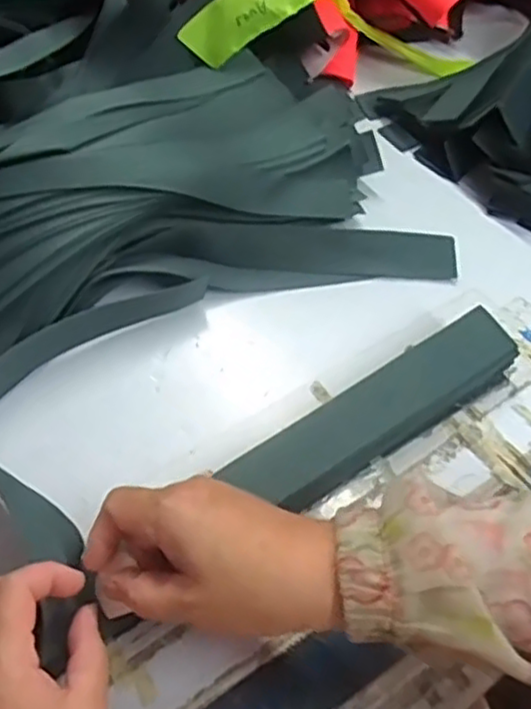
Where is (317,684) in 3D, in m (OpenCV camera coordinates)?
(0.027, 0.182, 0.411)

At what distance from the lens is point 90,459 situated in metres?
0.462

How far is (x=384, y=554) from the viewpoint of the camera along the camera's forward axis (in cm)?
31.9

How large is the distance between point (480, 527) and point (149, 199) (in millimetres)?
312

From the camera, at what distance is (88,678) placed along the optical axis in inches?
13.55

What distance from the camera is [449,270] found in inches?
22.36

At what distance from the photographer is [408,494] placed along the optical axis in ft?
1.089

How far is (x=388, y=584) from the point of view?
0.315m

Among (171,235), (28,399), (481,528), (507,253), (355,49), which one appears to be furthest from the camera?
(355,49)

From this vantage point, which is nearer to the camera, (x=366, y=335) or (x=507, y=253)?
(x=366, y=335)

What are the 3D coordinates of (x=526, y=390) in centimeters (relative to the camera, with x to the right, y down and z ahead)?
(18.8, 2.3, 52.3)

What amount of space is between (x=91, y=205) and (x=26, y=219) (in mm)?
49

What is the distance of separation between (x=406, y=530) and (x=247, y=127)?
0.369 metres

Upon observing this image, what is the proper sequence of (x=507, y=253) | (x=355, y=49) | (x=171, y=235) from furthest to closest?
(x=355, y=49)
(x=507, y=253)
(x=171, y=235)

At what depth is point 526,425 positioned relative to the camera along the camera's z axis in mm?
508

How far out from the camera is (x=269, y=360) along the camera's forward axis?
51.6 cm

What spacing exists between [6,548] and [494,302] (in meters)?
0.401

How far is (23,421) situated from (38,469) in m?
0.036

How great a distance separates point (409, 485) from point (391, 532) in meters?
0.026

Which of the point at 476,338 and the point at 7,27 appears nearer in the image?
the point at 476,338

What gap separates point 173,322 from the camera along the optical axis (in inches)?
20.74

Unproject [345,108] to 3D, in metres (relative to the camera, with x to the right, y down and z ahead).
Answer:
(0.071, -0.219, 0.593)

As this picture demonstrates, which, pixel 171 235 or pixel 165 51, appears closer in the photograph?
pixel 171 235
